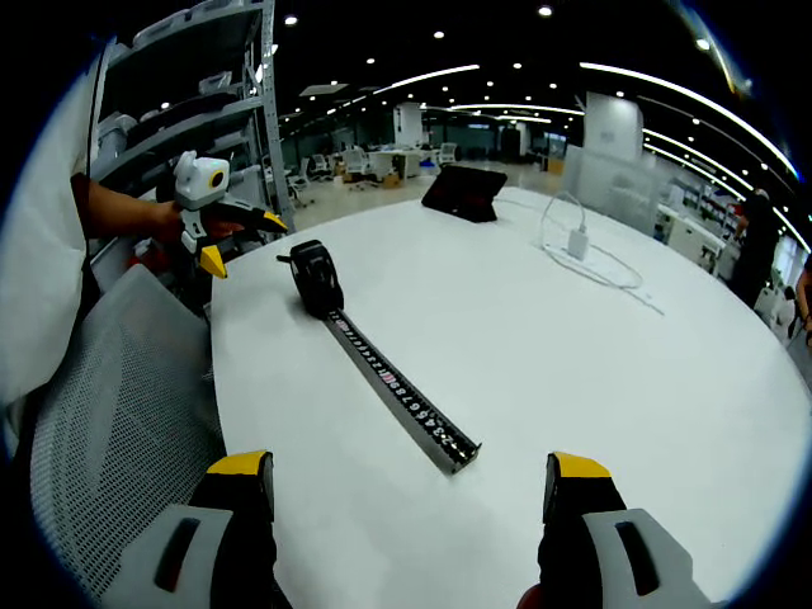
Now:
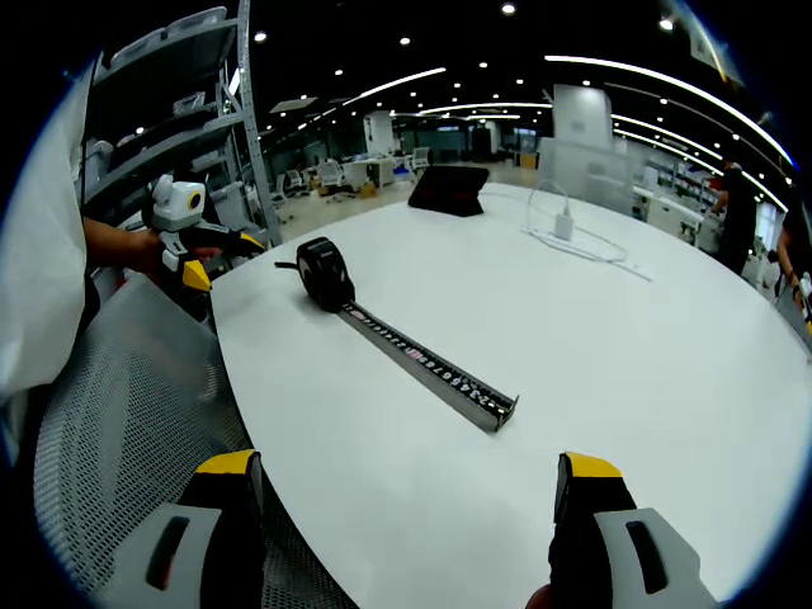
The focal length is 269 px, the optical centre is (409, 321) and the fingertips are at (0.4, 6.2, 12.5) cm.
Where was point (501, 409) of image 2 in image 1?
[463, 453]
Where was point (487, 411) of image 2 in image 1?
[447, 453]
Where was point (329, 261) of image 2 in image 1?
[317, 268]
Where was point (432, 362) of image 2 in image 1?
[403, 389]
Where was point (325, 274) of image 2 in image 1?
[313, 280]
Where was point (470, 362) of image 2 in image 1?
[447, 391]
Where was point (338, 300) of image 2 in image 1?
[325, 306]
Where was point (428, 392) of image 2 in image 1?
[395, 421]
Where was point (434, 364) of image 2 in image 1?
[405, 392]
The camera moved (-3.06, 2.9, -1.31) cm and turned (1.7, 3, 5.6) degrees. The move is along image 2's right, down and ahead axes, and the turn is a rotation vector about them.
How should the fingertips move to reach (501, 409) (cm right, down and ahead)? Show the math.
Match in image 1: (463, 453)
Lens distortion: too large to triangulate
Estimated depth: about 18.1 cm
Right of the camera: about 6.7 cm
Down from the camera: about 6.4 cm
Offset = (right, down, depth) - fingertips = (6.7, 6.4, 18.1) - (0.4, 6.2, 12.5) = (6.3, 0.2, 5.6) cm
Between the fingers? no
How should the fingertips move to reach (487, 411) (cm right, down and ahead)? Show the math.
Match in image 1: (447, 453)
Lens distortion: too large to triangulate
Estimated depth: about 18.4 cm
Right of the camera: about 5.7 cm
Down from the camera: about 6.6 cm
Offset = (right, down, depth) - fingertips = (5.7, 6.6, 18.4) - (0.4, 6.2, 12.5) = (5.3, 0.4, 5.9) cm
Between the fingers? no
